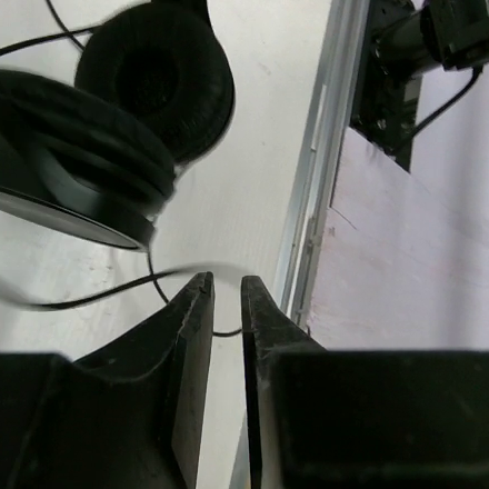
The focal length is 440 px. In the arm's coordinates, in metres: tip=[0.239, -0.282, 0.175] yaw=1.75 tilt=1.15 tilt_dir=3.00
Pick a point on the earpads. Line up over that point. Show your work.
Earpads: pixel (157, 76)
Spot straight below the gripper: (96, 295)
Gap right in the image ~ -0.016 m (measured in the arm's xy plane; from this camera angle, the point appears right of the landing spot)
Gap up in the image ~ 0.087 m
Image right, in the arm's axes = (cos(yaw), sin(yaw)) = (cos(1.75), sin(1.75)) = (-0.178, 0.984)
Image up, in the arm's axes = (-sin(yaw), cos(yaw)) = (-0.984, -0.178)
Move = gap right * image right + gap up * image up = -0.016 * (-0.178, 0.984) + 0.087 * (-0.984, -0.178) = (-0.083, -0.031) m
Target = tip + move = (0.239, -0.282) + (-0.083, -0.031) = (0.156, -0.313) m
Length of the move = sqrt((-0.083)**2 + (-0.031)**2) = 0.089 m
Lined up before moving (within 0.02 m)? 0.089 >= 0.02, so no
